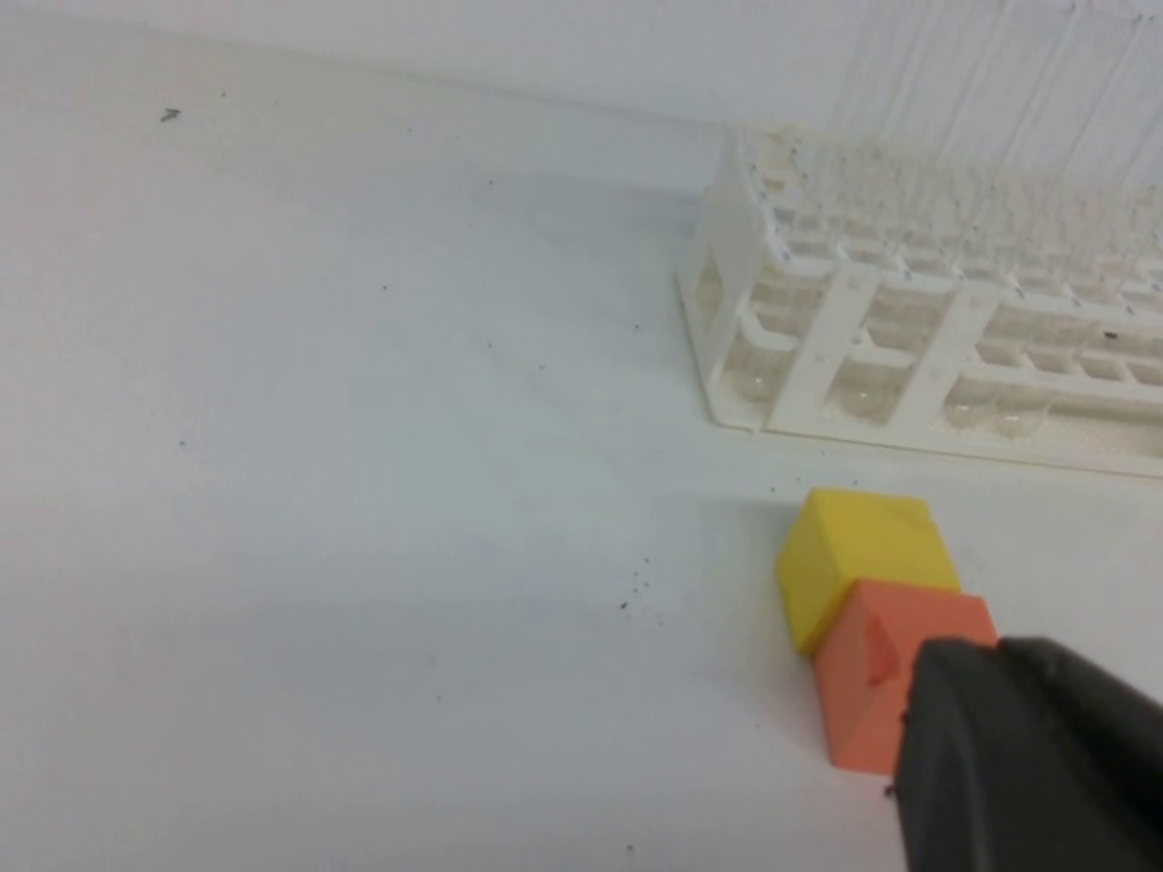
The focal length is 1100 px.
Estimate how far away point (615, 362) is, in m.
0.431
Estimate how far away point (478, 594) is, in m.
0.318
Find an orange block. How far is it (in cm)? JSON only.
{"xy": [865, 654], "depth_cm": 28.9}
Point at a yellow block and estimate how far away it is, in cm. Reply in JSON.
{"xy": [849, 535], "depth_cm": 31.7}
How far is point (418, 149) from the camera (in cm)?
54.0
